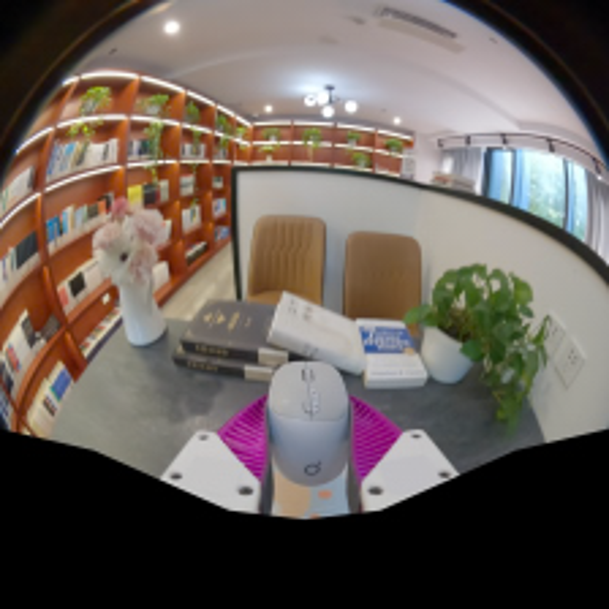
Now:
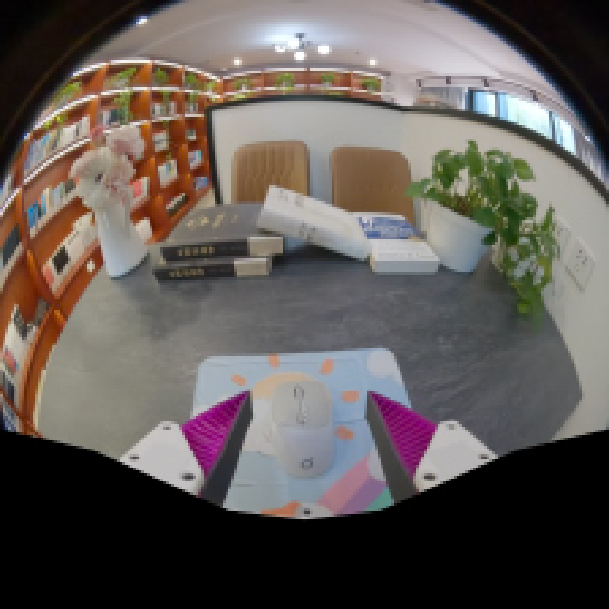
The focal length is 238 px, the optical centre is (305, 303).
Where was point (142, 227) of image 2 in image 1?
[161, 269]
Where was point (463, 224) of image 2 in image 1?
[454, 346]
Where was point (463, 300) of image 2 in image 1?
[442, 413]
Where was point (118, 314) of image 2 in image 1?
[138, 386]
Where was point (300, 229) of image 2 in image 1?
[304, 348]
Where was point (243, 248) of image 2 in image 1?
[253, 357]
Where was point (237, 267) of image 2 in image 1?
[247, 372]
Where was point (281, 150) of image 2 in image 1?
[300, 226]
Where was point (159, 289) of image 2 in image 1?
[176, 373]
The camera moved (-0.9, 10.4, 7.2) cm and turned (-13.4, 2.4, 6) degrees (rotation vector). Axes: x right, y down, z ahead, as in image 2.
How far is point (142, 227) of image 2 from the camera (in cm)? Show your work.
In image 1: (161, 269)
Lens distortion: too large to triangulate
Depth by eye ≈ 187.7 cm
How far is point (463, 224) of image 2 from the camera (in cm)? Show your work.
In image 1: (454, 346)
Lens distortion: too large to triangulate
Depth by eye ≈ 34.7 cm
